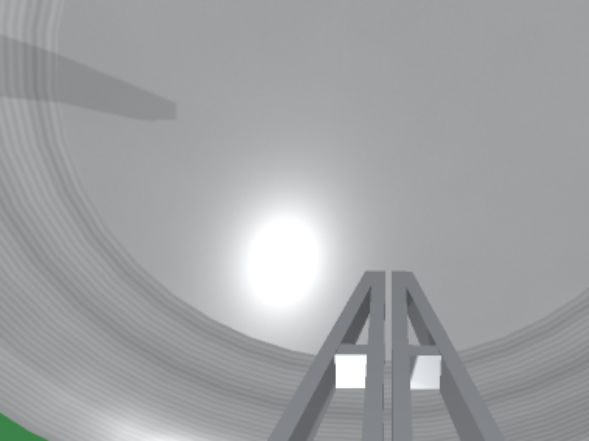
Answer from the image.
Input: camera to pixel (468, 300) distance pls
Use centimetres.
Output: 15.8
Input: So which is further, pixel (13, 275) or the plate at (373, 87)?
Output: pixel (13, 275)
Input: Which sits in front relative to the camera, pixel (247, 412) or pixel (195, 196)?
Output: pixel (195, 196)
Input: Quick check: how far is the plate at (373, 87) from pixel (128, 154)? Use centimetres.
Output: 5.7
